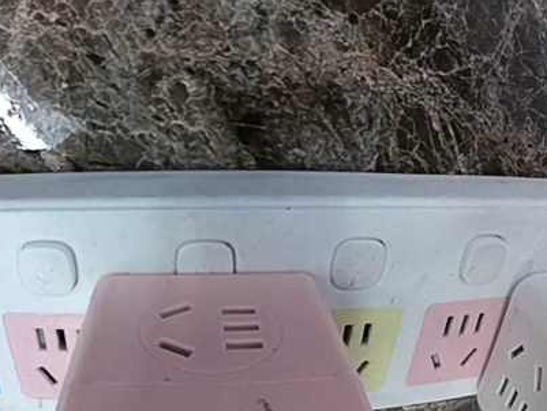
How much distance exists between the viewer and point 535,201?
130 millimetres

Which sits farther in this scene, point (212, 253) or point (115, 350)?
point (212, 253)

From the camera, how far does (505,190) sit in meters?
0.136

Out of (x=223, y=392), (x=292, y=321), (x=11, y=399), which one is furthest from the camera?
(x=11, y=399)

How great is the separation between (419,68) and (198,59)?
69 mm

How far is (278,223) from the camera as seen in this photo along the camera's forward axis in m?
0.117

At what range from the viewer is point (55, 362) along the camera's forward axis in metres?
0.120

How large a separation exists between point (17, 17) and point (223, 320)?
10.2 centimetres

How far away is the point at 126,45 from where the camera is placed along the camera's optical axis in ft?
0.402

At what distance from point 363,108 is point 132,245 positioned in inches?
3.15

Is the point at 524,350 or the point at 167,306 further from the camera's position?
the point at 524,350

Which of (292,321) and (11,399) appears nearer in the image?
(292,321)

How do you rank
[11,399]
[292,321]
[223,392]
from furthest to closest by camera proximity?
[11,399]
[292,321]
[223,392]

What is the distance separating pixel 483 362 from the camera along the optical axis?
14.7 centimetres

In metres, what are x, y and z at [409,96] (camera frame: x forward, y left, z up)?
(0.143, -0.044, 0.035)

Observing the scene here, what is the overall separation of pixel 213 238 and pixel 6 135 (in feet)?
0.238

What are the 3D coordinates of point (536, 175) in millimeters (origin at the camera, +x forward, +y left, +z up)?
(163, -103, 12)

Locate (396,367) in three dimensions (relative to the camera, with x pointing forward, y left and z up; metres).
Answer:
(0.141, -0.040, -0.051)

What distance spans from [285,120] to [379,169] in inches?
1.40

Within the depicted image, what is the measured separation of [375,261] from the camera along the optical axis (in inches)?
4.94

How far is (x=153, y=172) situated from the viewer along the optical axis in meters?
0.130

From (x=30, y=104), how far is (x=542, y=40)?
0.566 feet

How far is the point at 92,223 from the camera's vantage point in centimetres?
10.8
